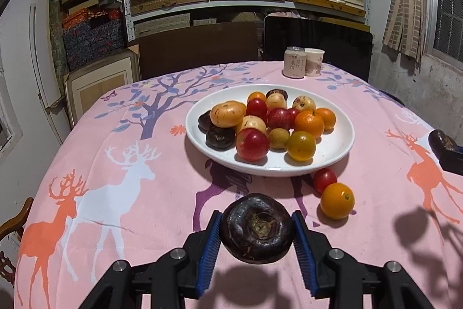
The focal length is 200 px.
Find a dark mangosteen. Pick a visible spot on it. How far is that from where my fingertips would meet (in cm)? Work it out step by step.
Where the fingertips would meet: at (255, 219), depth ≈ 13.1 cm
Dark mangosteen: at (256, 229), depth ≈ 10.4 cm
Forward = object depth - fingertip depth = 10.4 - 13.1 = -2.7 cm
Right of the fingertips ≈ 0.0 cm
Down from the fingertips ≈ -0.1 cm
Total distance = sqrt(forward^2 + right^2 + down^2) = sqrt((-2.7)^2 + 0.0^2 + (-0.1)^2) = 2.7 cm
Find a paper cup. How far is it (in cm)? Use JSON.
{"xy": [314, 56], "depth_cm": 51.4}
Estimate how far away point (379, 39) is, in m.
1.258
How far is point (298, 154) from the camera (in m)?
0.236
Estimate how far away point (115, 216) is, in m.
0.184
